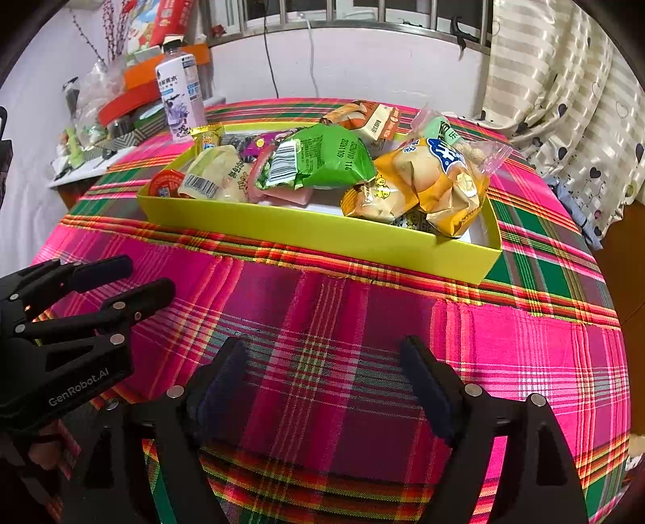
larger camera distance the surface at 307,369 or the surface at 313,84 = the surface at 313,84
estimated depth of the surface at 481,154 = 5.9 inches
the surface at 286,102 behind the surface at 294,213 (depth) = 11.9 inches
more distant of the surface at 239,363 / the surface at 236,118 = the surface at 236,118
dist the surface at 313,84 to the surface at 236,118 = 14.2 inches
